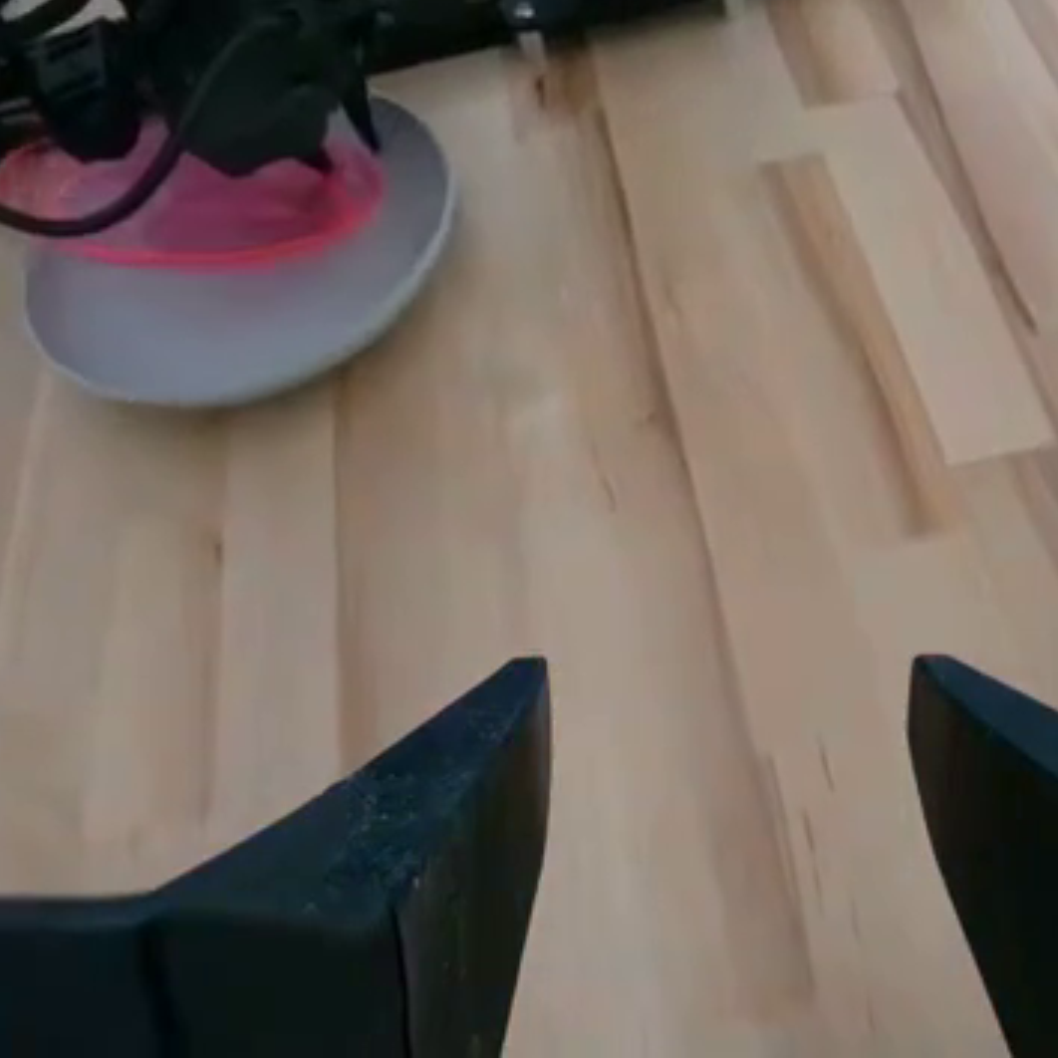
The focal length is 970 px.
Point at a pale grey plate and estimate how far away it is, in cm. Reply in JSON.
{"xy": [174, 339], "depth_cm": 43.2}
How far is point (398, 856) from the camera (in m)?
0.06
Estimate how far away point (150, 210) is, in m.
0.45
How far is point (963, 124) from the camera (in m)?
0.44
